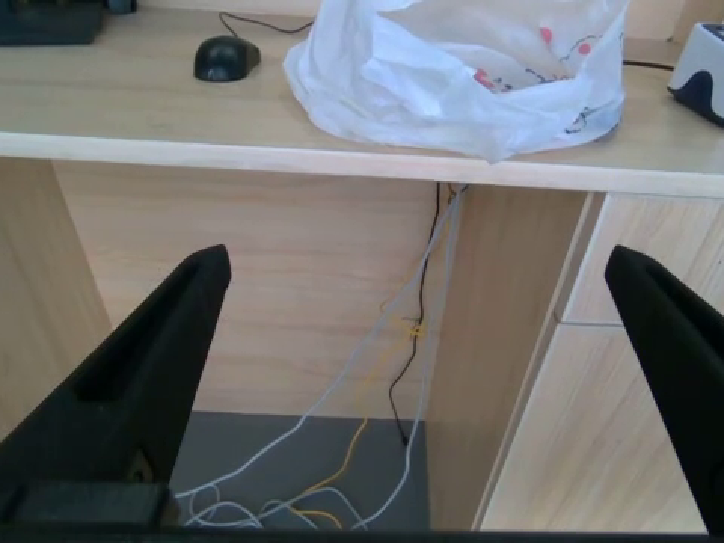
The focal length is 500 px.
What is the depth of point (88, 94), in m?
0.427
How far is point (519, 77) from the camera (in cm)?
51.8
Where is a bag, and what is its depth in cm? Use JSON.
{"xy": [444, 92], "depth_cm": 28.1}
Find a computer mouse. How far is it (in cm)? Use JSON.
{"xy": [227, 55], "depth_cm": 47.8}
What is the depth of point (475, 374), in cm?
73.6
